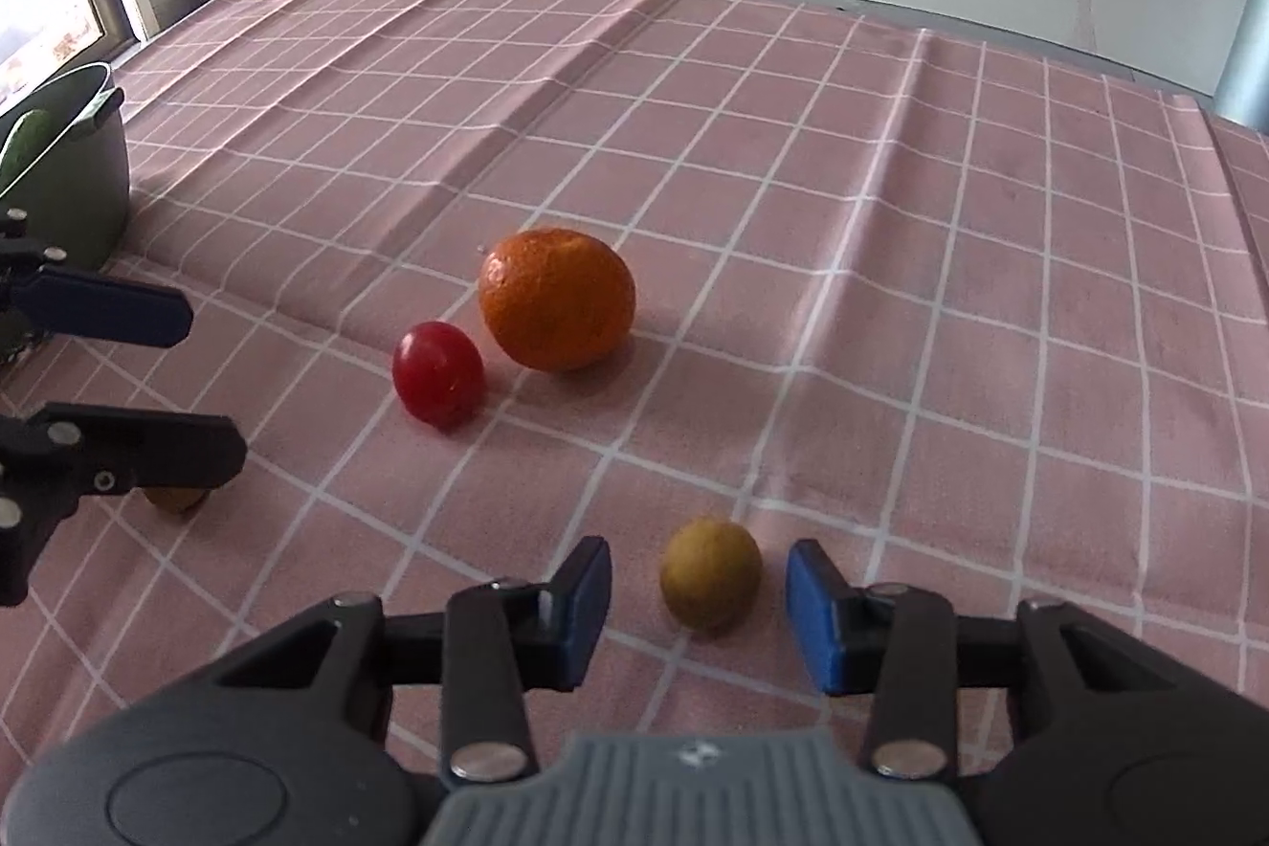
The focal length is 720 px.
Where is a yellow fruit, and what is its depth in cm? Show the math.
Location: (709, 570)
Edges: (696, 632), (723, 520)
Span in pixels = sqrt((723 - 696)^2 + (632 - 520)^2) = 115 px
Physical span ≈ 2.7 cm
Distance from the camera = focal length * physical span / span in pixels = 720 * 2.7 / 115 = 16.9 cm
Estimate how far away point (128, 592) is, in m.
0.168
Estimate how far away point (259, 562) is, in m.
0.178
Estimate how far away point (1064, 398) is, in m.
0.208
